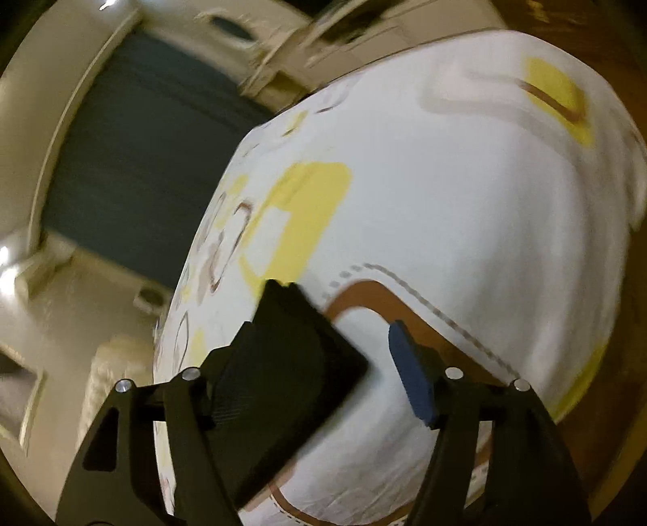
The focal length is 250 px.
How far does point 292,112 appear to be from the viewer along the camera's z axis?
0.63 m

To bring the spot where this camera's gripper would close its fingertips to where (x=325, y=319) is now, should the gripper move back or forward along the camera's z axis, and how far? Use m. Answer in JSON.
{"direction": "forward", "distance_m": 0.079}

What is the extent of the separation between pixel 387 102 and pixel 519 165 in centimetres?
19.4

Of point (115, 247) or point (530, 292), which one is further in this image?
point (115, 247)

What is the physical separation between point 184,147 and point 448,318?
10.146ft

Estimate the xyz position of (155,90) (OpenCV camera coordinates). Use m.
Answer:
(-1.974, -2.005, 1.923)

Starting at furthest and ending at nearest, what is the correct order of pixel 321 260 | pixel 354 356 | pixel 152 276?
pixel 152 276, pixel 321 260, pixel 354 356

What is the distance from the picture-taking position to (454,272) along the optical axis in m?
0.13

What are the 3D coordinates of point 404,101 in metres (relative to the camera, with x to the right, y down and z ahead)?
(0.089, -0.175, 0.225)

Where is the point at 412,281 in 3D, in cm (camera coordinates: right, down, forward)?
(5.8, 1.4, 15.5)

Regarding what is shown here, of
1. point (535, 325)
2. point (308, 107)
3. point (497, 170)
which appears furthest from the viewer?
point (308, 107)

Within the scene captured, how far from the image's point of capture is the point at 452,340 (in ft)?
0.39

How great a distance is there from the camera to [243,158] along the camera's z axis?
992mm

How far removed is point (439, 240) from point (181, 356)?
2.755 ft

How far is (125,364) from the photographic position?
4.459 ft

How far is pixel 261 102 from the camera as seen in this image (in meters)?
2.54

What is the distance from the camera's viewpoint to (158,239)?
255.4 cm

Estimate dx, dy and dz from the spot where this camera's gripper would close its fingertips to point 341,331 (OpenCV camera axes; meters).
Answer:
(0.012, 0.018, 0.060)

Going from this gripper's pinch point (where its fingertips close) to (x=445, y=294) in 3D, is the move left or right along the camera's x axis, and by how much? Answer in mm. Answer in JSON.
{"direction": "right", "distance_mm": 70}

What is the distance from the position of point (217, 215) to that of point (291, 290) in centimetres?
79.4

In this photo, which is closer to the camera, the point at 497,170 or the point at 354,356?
the point at 497,170

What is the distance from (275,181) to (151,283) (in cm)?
310.0

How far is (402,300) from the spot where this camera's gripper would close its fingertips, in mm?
58

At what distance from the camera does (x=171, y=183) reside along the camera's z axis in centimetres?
242.5

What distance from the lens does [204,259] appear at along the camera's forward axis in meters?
0.82

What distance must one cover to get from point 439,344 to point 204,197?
3.01 meters

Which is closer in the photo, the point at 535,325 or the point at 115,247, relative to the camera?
the point at 535,325
